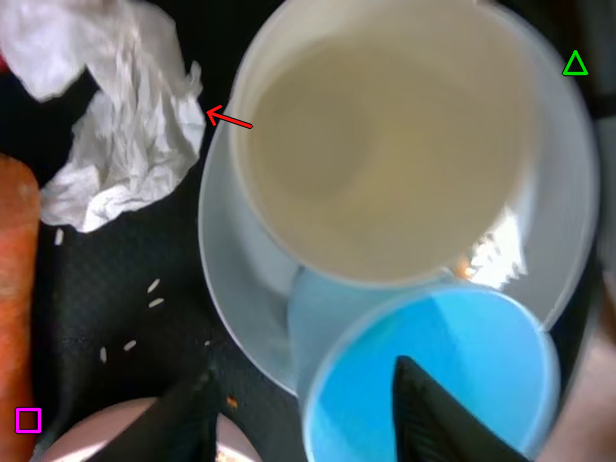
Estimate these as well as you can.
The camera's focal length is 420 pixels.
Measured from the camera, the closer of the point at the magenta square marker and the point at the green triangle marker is the point at the magenta square marker.
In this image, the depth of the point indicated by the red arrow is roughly 178 mm.
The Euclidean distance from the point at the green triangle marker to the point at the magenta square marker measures 296 mm.
